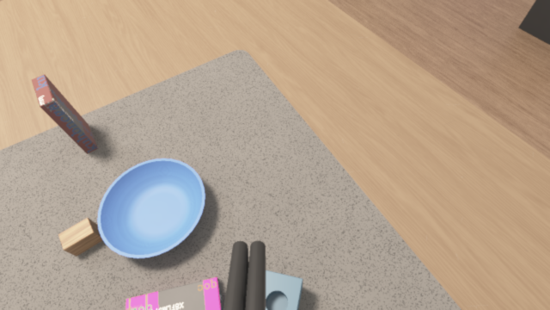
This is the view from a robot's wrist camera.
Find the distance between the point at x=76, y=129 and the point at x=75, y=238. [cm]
13.2

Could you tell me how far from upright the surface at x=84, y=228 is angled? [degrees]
90

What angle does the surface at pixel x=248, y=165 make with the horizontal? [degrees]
0

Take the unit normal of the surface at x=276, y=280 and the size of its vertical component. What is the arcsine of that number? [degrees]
90

